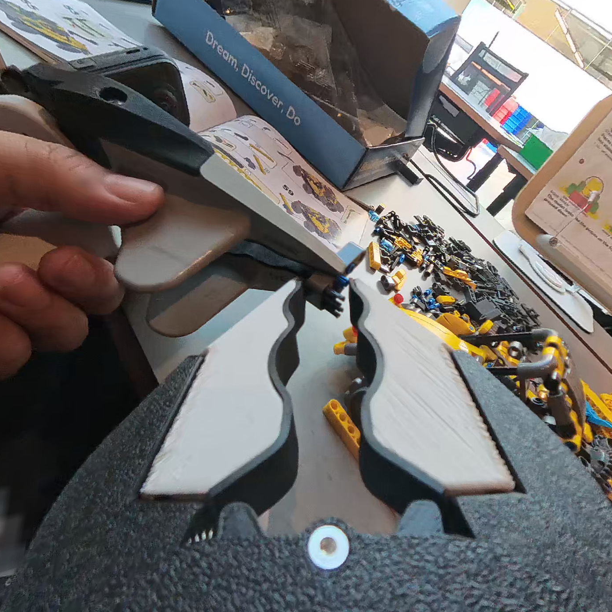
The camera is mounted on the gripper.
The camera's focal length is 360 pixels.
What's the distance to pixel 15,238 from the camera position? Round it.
15 cm.
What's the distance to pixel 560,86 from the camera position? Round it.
452 cm.
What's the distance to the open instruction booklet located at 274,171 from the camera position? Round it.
35 cm.
